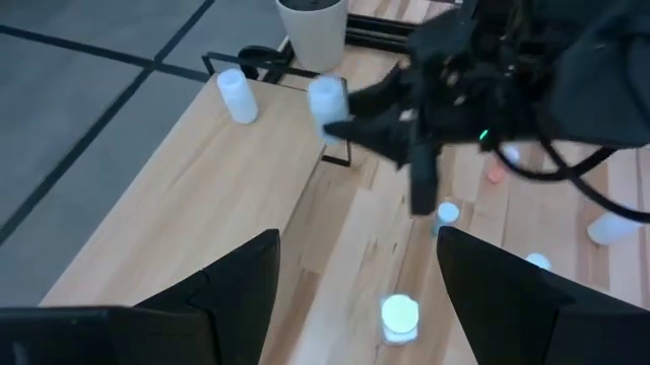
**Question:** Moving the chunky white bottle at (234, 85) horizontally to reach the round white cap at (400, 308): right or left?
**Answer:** right

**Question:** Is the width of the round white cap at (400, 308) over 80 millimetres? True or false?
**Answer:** false

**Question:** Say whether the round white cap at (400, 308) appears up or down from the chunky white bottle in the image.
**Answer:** down

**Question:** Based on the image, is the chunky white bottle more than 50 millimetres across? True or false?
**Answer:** false

